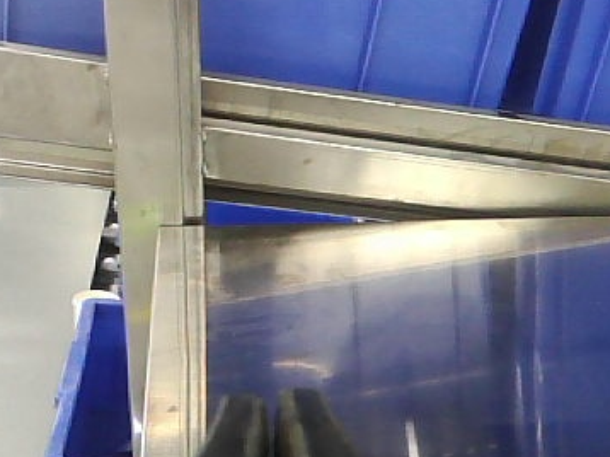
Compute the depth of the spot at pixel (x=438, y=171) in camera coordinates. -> about 0.663 metres
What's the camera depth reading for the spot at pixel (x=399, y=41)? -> about 0.710 metres
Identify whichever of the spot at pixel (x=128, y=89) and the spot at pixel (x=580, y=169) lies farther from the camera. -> the spot at pixel (x=580, y=169)
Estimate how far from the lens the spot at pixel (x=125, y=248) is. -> about 0.631 metres
